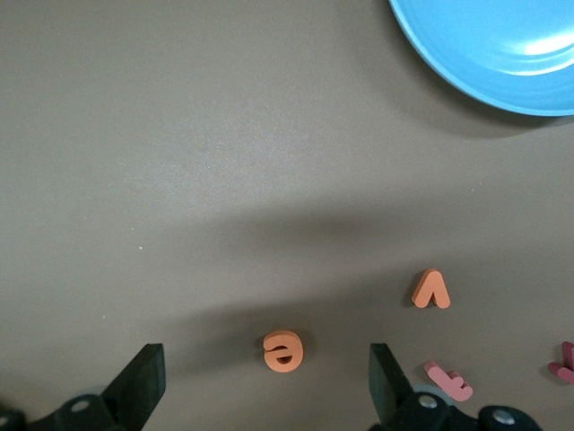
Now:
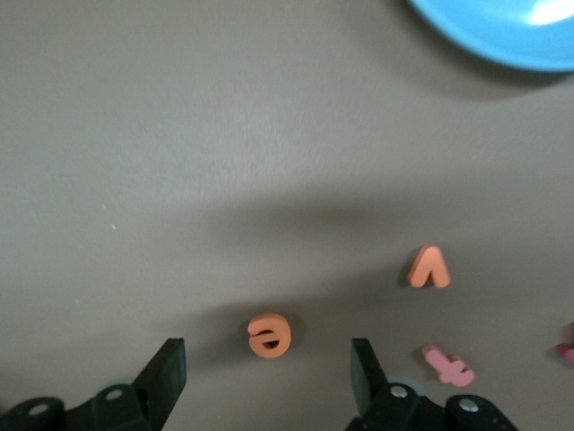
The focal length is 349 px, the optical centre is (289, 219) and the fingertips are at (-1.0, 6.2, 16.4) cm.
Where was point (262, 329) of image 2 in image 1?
[276, 345]
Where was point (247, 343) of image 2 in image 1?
[263, 358]
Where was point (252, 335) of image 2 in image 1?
[267, 350]
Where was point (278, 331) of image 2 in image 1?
[291, 347]
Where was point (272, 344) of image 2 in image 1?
[285, 359]
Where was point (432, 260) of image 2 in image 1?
[434, 283]
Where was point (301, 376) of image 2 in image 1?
[312, 389]
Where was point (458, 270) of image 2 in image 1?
[458, 293]
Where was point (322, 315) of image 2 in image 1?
[332, 332]
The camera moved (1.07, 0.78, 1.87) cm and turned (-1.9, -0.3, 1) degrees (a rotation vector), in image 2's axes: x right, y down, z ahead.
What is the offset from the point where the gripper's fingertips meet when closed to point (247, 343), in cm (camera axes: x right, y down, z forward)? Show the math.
Same point in image 1: (263, 358)
Lens distortion: small
Without the rotation = (263, 358) rotated by (1.9, 0.3, -1) degrees = (267, 345)
Shift in x = 267 - 247 = 20 px
Pixels from centre = 267 - 289 = -22 px
Depth = (focal length * move right - pixels from centre * move ahead) / shift = (349 * 1.07 - (-22) * 1.87) / 20 = (373.43 - (-41.14)) / 20 = 414.57 / 20 = 20.7 cm
Right of the camera = (x - centre x) * depth / focal length = (247 - 289) * 20.7 / 349 = -2.5 cm
Down from the camera = (y - centre y) * depth / focal length = (343 - 219) * 20.7 / 349 = 7.4 cm
From the fingertips = (right, down, depth) - fingertips = (-2.5, 7.4, 20.7) - (-1.0, 6.2, 16.4) = (-1.5, 1.2, 4.3) cm
Between the fingers? no
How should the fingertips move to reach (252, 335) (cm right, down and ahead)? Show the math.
Same point in image 1: (267, 350)
Lens distortion: small
Without the rotation = (267, 350) rotated by (1.9, 0.3, -1) degrees = (271, 337)
Shift in x = 271 - 252 = 19 px
Pixels from centre = 271 - 289 = -18 px
Depth = (focal length * move right - pixels from centre * move ahead) / shift = (349 * 1.07 - (-18) * 1.87) / 19 = (373.43 - (-33.66)) / 19 = 407.09 / 19 = 21.4 cm
Right of the camera = (x - centre x) * depth / focal length = (252 - 289) * 21.4 / 349 = -2.3 cm
Down from the camera = (y - centre y) * depth / focal length = (335 - 219) * 21.4 / 349 = 7.1 cm
From the fingertips = (right, down, depth) - fingertips = (-2.3, 7.1, 21.4) - (-1.0, 6.2, 16.4) = (-1.3, 0.9, 5.0) cm
Between the fingers? no
